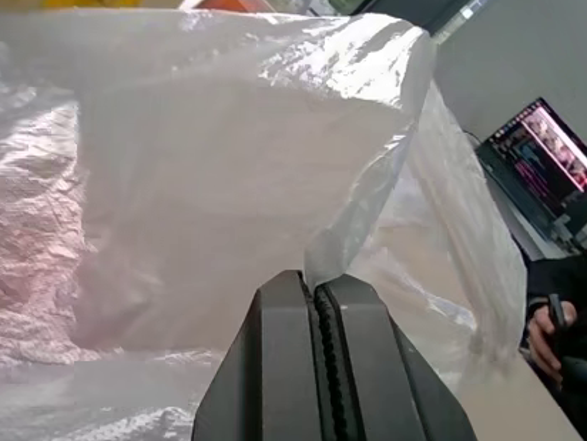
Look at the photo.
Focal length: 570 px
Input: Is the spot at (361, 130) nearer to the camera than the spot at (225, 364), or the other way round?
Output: The spot at (225, 364)
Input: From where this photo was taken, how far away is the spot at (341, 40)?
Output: ~14.1 centimeters
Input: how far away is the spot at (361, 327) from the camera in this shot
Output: ~7.3 centimeters
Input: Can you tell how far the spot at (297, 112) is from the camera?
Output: ~13.7 centimeters
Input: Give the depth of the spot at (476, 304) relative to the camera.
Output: ~14.0 centimeters
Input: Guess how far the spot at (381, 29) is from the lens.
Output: ~14.0 centimeters
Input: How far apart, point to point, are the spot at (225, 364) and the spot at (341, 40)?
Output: ~9.7 centimeters
